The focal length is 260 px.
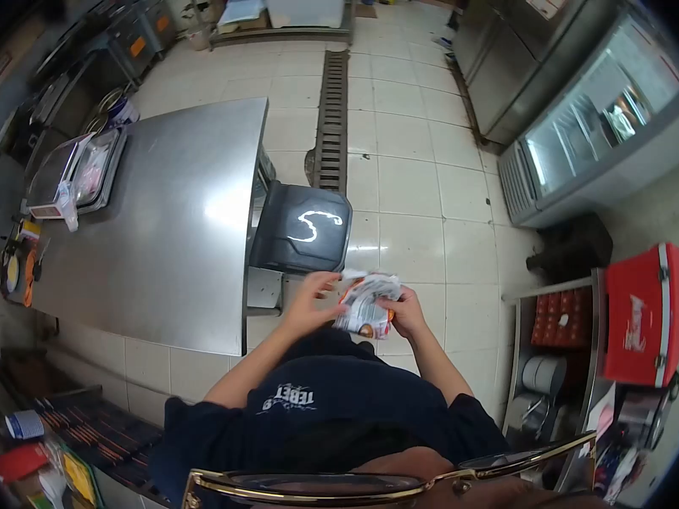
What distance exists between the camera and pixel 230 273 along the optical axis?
0.524 meters

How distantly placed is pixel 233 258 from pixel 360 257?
36.92 inches

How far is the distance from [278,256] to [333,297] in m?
0.433

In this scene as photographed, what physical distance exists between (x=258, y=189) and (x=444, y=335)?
3.878 ft

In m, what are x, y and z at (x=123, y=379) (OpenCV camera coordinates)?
(-1.402, 0.818, 1.122)

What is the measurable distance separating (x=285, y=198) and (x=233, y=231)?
401 millimetres

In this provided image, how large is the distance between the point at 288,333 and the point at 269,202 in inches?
24.90

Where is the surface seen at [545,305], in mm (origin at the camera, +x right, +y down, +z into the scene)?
(1130, 273, 1088)

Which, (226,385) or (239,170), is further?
(239,170)

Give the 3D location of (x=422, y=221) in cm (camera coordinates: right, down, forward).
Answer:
(48.7, -19.4, 148.1)

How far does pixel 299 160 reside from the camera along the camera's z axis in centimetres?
149.7

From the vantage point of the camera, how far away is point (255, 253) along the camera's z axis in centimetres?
89.3

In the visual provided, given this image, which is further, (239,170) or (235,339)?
(239,170)

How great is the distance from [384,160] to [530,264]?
113.1 centimetres

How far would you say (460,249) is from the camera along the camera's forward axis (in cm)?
143.6

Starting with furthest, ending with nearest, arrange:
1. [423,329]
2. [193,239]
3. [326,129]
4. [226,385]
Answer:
[326,129] → [193,239] → [423,329] → [226,385]

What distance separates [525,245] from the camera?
57.24 inches

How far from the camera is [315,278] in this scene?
17.80 inches

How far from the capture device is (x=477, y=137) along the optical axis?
1597 mm

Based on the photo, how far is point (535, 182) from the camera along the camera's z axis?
1209 mm

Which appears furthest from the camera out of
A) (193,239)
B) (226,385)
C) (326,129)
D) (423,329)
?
(326,129)

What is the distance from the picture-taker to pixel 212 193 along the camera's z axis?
56.7 centimetres
